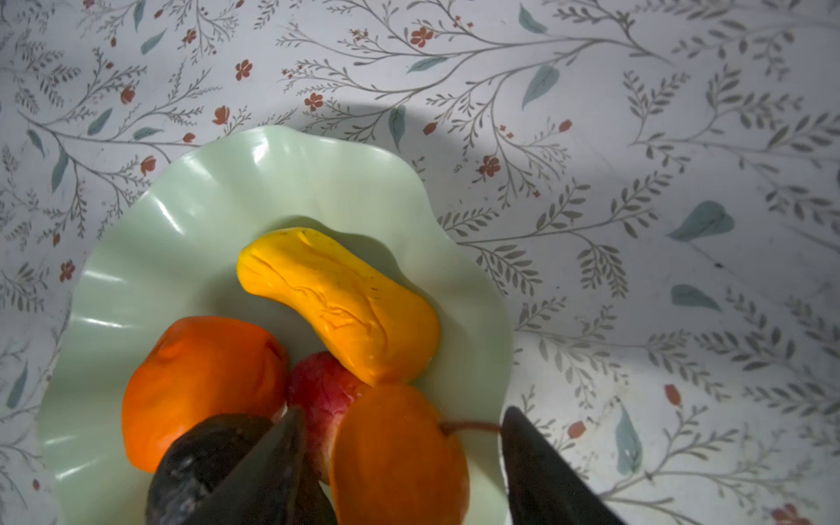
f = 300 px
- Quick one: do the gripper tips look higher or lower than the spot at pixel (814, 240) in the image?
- In the image, the gripper tips appear lower than the spot at pixel (814, 240).
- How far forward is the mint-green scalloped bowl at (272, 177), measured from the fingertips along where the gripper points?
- The mint-green scalloped bowl at (272, 177) is 10.1 centimetres ahead.
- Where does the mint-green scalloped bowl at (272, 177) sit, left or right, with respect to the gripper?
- It's left for the mint-green scalloped bowl at (272, 177).
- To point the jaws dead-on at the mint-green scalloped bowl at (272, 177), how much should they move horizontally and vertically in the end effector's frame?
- In the gripper's frame, pointing the fingers straight at the mint-green scalloped bowl at (272, 177) calls for a shift of 7.1 centimetres to the left and 5.1 centimetres up.
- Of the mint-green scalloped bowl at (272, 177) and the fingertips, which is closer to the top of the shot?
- The mint-green scalloped bowl at (272, 177) is nearer the top of the shot than the fingertips.
